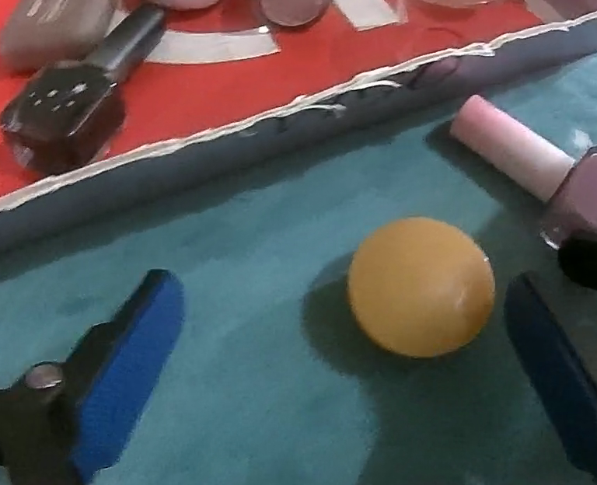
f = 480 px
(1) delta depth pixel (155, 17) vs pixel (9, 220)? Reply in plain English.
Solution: 5.7 cm.
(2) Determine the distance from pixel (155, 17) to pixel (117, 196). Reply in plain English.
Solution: About 8.3 cm.
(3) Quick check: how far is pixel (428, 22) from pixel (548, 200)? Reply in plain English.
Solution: They're about 9.6 cm apart.
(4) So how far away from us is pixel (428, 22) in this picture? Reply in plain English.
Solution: It's 18.1 cm away.
